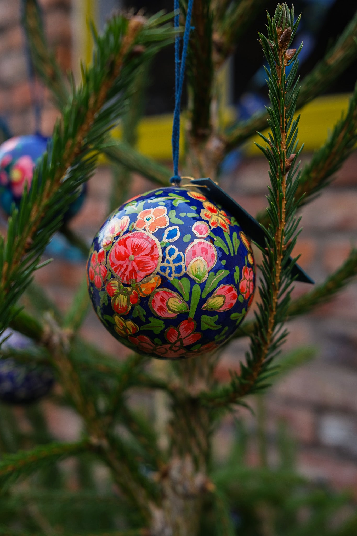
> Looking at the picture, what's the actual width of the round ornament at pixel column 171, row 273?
Approx. 7.4 cm.
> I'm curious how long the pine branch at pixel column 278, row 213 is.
Approx. 16.2 cm.
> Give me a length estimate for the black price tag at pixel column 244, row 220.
Approx. 7.4 cm.
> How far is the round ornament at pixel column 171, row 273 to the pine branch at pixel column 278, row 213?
Approx. 5.1 cm.
